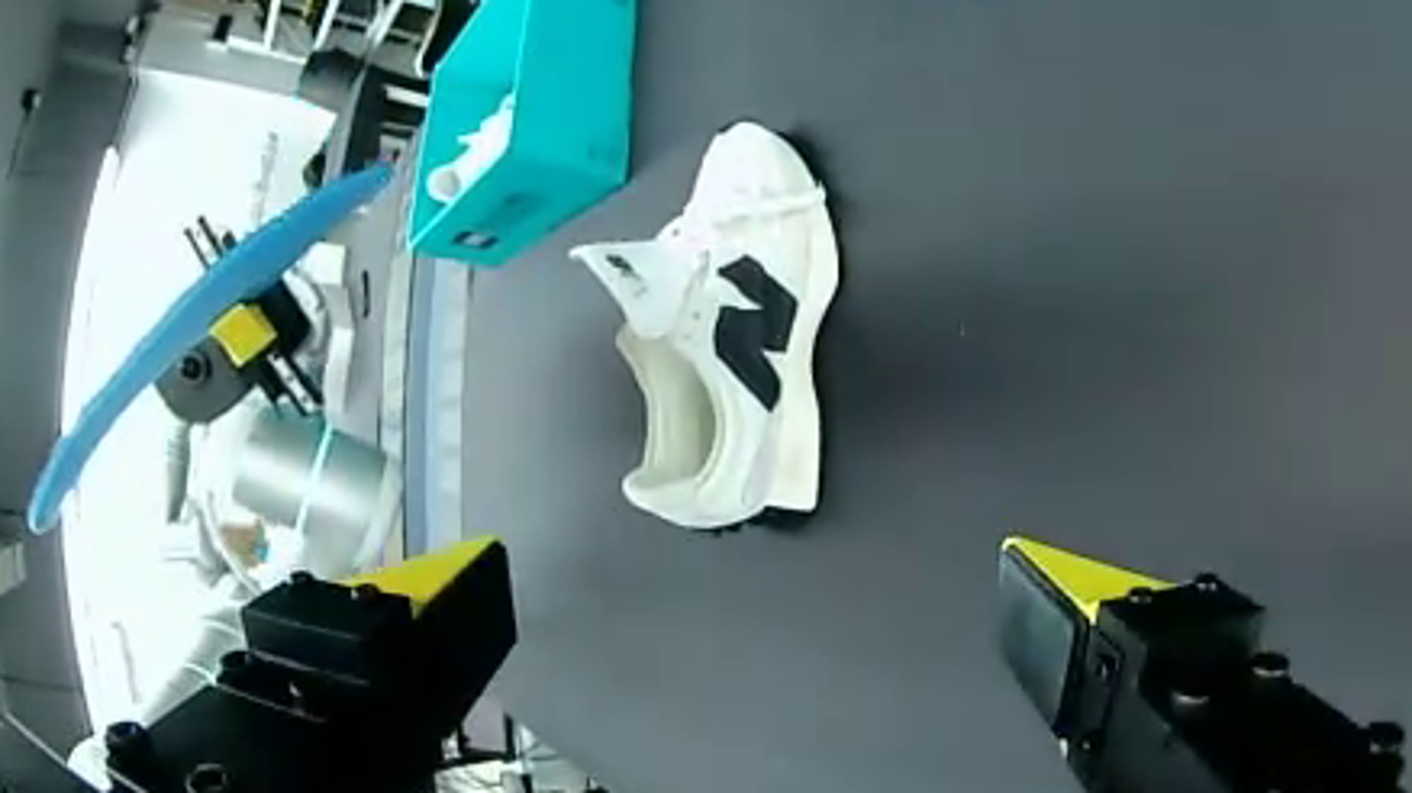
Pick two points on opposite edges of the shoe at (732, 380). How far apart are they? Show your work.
Real size ≈ 21.2 cm
Edge pixels: (692, 196), (761, 511)
Size in pixels = √((761 - 692)² + (511 - 196)²) = 322 px
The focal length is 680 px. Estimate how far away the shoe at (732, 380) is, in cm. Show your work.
Depth = focal length × real size / size in pixels = 680 × 21.2 / 322 = 44.8 cm
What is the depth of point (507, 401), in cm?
85.0
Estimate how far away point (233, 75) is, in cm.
361.7
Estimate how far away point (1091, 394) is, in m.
0.32
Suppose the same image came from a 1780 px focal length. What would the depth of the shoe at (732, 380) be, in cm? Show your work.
Depth = focal length × real size / size in pixels = 1780 × 21.2 / 322 = 117.2 cm
